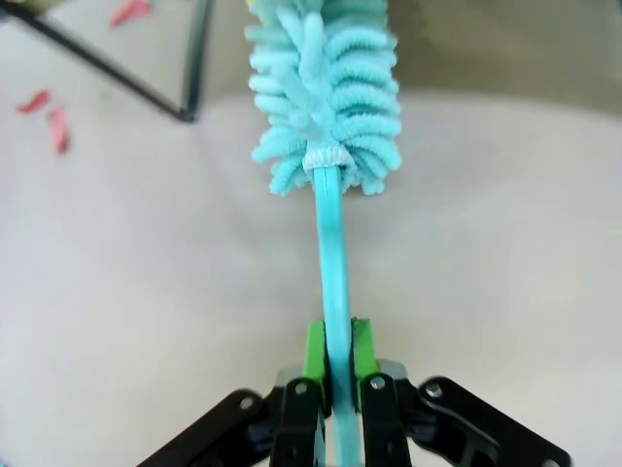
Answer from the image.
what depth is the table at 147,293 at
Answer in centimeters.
The depth is 22.9 cm.
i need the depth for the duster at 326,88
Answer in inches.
It's about 5.3 in away.
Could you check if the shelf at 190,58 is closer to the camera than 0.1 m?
No
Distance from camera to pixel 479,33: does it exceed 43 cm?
No
